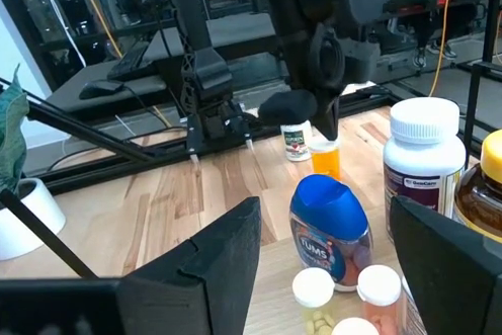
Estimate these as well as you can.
Input: If the camera may only move in a straight line, which of the blue-capped bottle seen at (330, 229) or the small white bottle seen at (297, 133) is the longer trip to bump?
[A] the small white bottle
[B] the blue-capped bottle
Output: A
Input: A puck slides from the blue-capped bottle seen at (330, 229) horizontally toward the right border of the image. Will it go over the image's central vertical line?
[A] yes
[B] no
Output: B
